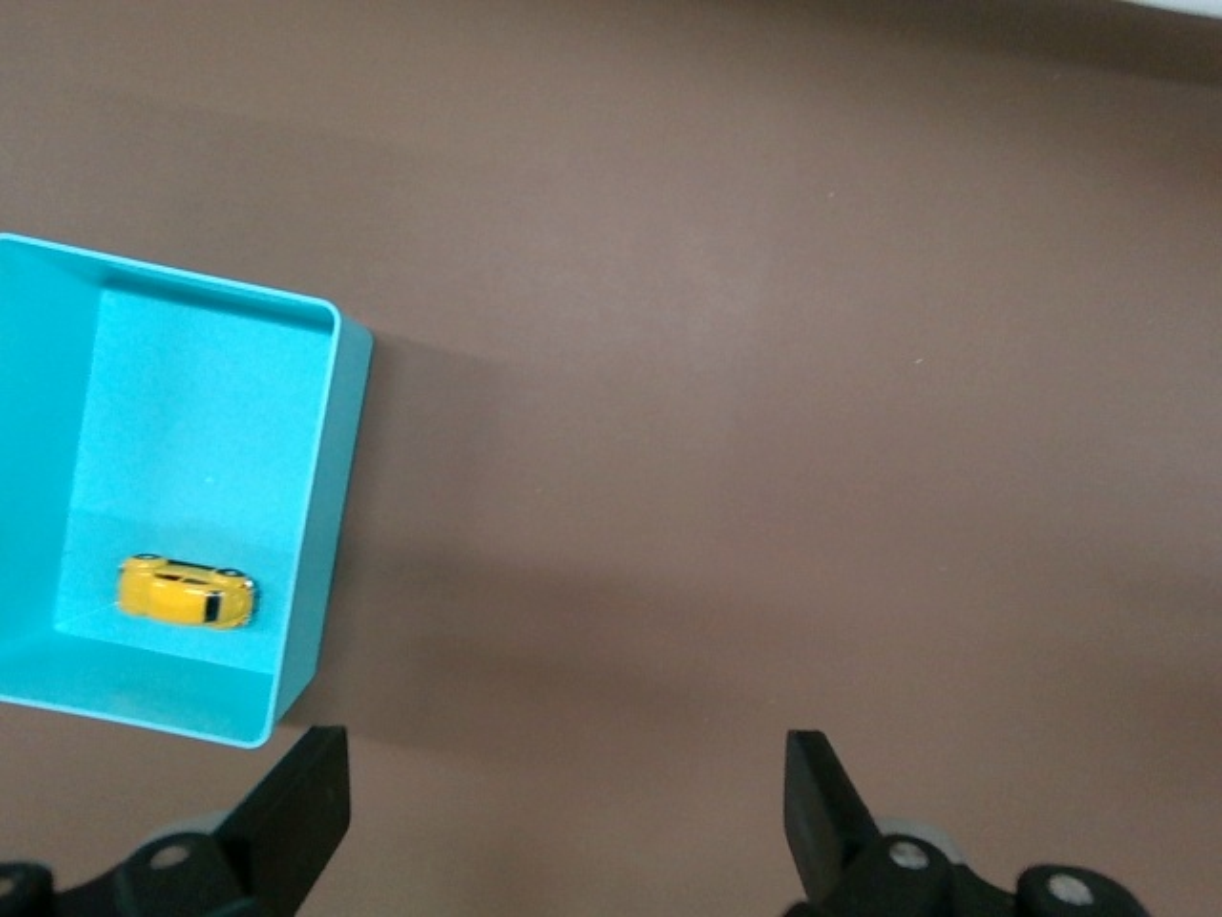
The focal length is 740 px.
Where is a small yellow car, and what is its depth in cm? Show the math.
Position in the image: (167, 591)
Endpoints: (118, 580), (253, 605)
Size in pixels = sqrt((253 - 118)^2 + (605 - 580)^2) = 137 px
Real size: about 10.1 cm
Depth = focal length * real size / size in pixels = 740 * 10.1 / 137 = 54.6 cm
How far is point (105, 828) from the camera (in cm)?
63.9
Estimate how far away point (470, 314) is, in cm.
59.2
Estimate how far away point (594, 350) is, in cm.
59.5
